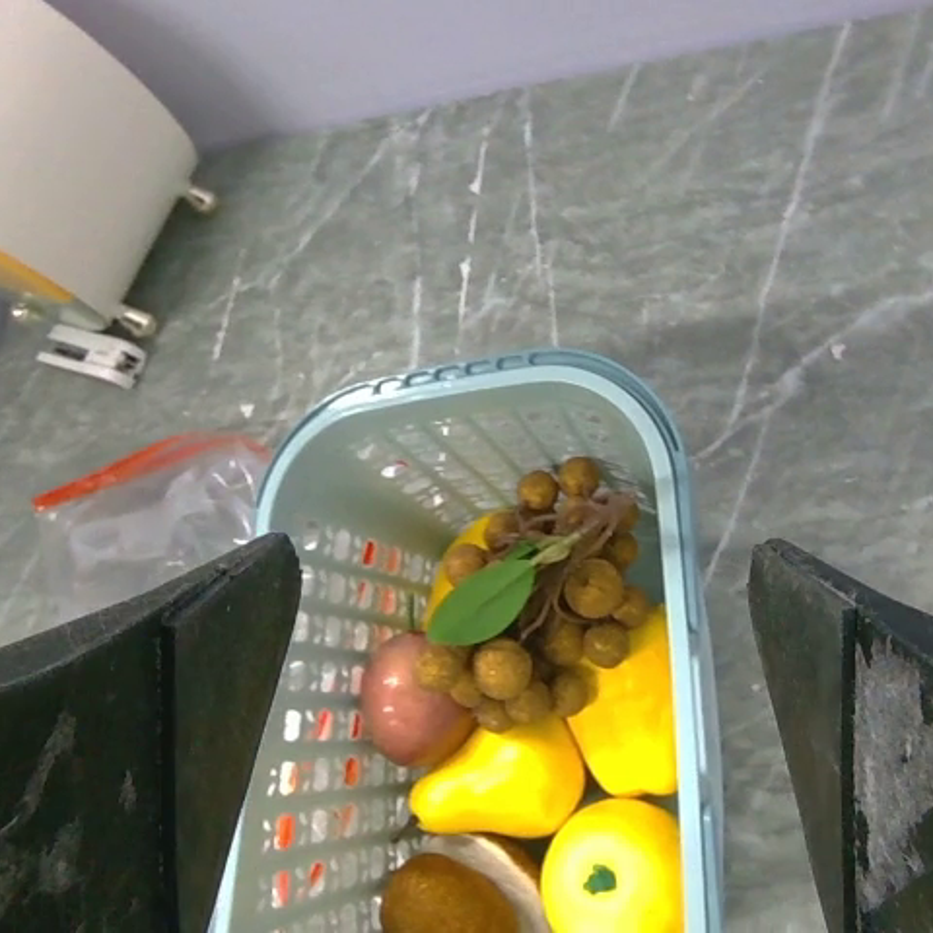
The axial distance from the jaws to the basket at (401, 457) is 16.3 cm.
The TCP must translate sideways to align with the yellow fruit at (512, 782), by 1.6 cm to the left.
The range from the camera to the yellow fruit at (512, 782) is 36.8 cm.
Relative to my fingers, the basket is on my left.
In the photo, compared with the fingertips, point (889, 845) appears lower.
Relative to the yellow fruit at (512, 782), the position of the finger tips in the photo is higher.
